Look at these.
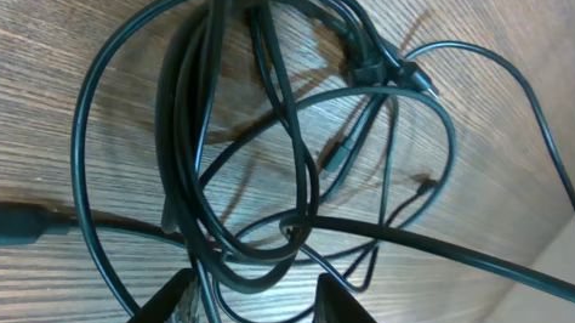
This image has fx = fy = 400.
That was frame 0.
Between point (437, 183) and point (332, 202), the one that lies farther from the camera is point (437, 183).
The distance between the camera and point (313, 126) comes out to 192mm.
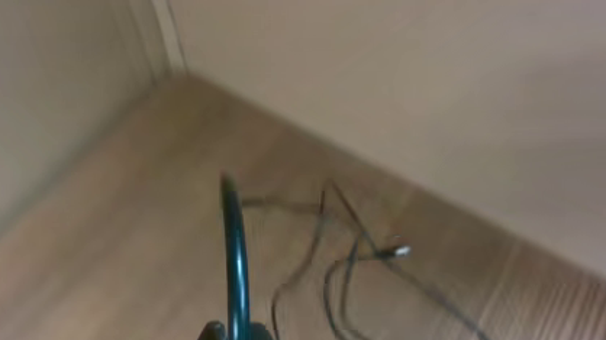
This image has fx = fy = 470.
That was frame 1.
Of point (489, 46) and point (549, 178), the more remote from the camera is point (549, 178).
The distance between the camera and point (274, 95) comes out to 609mm.
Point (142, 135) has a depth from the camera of 620mm.
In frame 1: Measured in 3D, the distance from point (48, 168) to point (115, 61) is 166mm.
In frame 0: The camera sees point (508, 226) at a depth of 511mm.
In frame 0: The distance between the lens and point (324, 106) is 188mm.
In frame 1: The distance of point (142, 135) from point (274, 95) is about 188mm.
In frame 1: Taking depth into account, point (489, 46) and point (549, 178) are 148mm apart.
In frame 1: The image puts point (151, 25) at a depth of 617mm.
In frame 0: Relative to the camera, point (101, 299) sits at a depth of 170mm.
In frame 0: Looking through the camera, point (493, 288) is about 667mm away.
